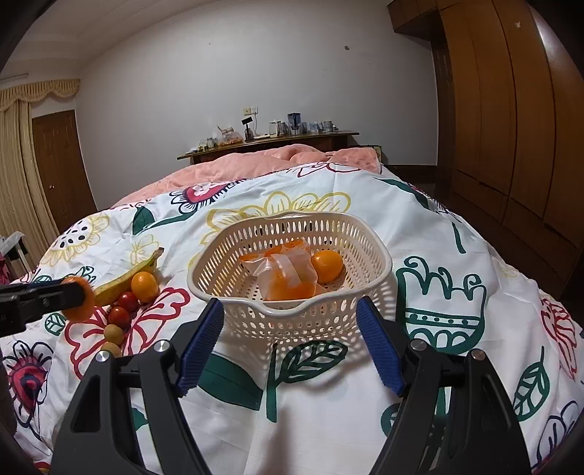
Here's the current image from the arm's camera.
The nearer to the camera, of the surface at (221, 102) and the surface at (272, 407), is the surface at (272, 407).
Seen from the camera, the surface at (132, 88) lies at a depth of 199 centimetres.
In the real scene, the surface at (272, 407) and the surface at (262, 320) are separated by 7 centimetres, point to point.
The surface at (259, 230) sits 28 centimetres from the camera.
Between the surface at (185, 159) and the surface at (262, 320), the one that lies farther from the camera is the surface at (185, 159).
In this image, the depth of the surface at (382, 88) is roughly 221 centimetres.
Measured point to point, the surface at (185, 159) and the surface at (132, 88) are 146 centimetres apart.
